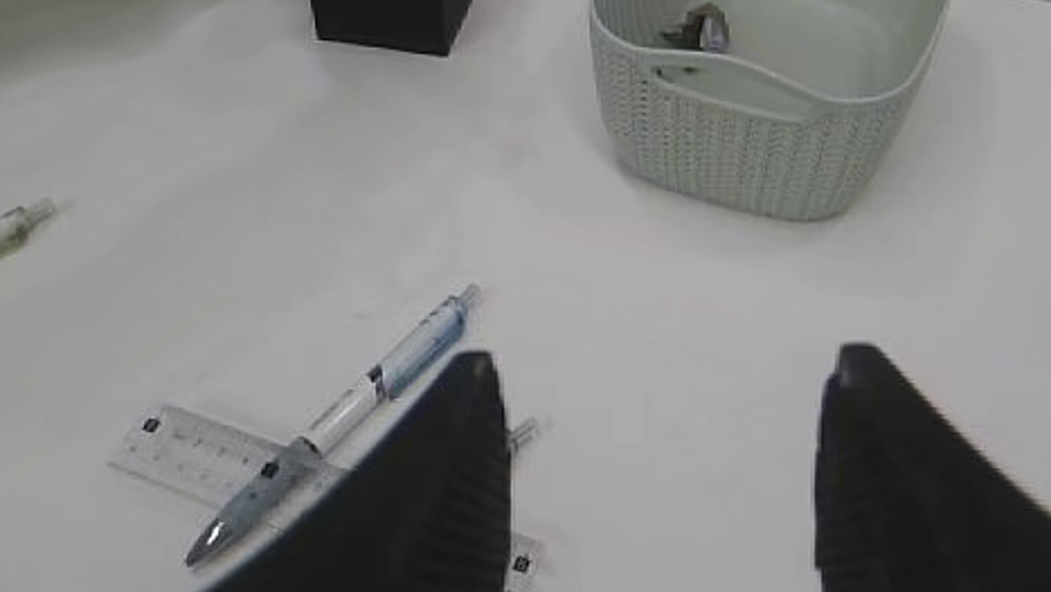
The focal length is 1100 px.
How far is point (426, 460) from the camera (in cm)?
9.2
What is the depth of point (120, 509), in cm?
40.3
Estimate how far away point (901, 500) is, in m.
0.088
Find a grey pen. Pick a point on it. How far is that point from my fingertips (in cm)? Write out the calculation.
Where the fingertips would meet: at (658, 380), depth ≈ 12.1 cm
Grey pen: at (390, 377), depth ≈ 44.0 cm
Ahead = object depth - fingertip depth = 44.0 - 12.1 = 31.9 cm
Right of the fingertips ≈ -10.9 cm
Down from the fingertips ≈ 6.5 cm
Straight-line distance = sqrt(ahead^2 + right^2 + down^2) = sqrt(31.9^2 + (-10.9)^2 + 6.5^2) = 34.3 cm
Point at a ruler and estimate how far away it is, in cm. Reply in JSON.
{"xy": [196, 455], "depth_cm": 40.9}
